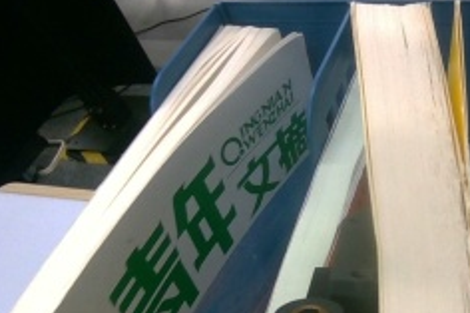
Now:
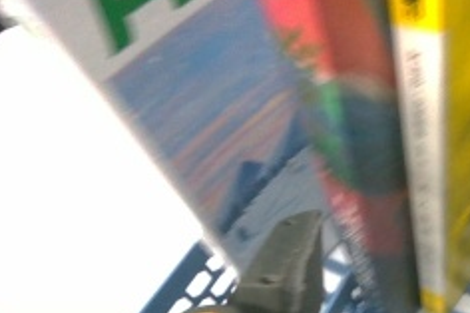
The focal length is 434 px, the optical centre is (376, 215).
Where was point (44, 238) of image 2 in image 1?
out of view
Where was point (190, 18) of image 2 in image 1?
[197, 307]
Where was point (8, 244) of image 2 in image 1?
out of view
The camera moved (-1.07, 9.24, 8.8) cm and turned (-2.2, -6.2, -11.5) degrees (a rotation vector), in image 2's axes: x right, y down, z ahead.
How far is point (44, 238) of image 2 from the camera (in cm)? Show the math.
Same point in image 1: out of view, so can't triangulate
Estimated depth: about 34.8 cm
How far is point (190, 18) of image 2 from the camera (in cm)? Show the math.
Same point in image 1: (197, 307)
Lens distortion: small
Corrected for the turn = (197, 307) rotated by (2.2, 6.2, 11.5) degrees = (238, 255)
Shift in y = 255 - 18 = 237 px
Pixels from centre = 255 - 215 = 40 px
Depth = (focal length * move down - pixels from centre * move ahead) / shift = (434 * 9.24 - 40 * 8.8) / 237 = (4010.16 - 352) / 237 = 3658.16 / 237 = 15.4 cm
